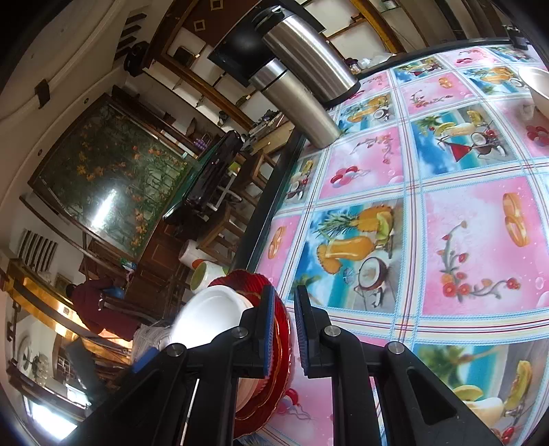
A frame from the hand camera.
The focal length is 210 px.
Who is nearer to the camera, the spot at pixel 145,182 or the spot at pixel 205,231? The spot at pixel 205,231.
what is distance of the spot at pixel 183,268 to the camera 258.1 cm.
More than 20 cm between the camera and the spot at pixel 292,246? Yes.
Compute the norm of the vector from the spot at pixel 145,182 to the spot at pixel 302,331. 320.8 cm.
